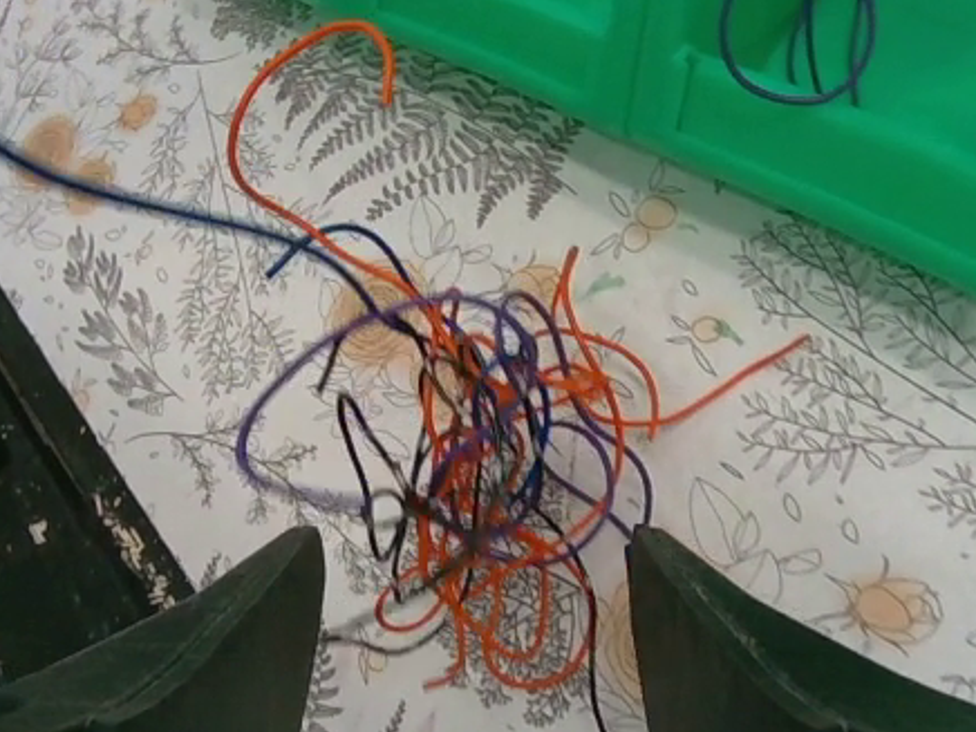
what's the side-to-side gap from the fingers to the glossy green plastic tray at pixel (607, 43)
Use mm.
right by 35

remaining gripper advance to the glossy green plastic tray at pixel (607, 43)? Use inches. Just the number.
6.0

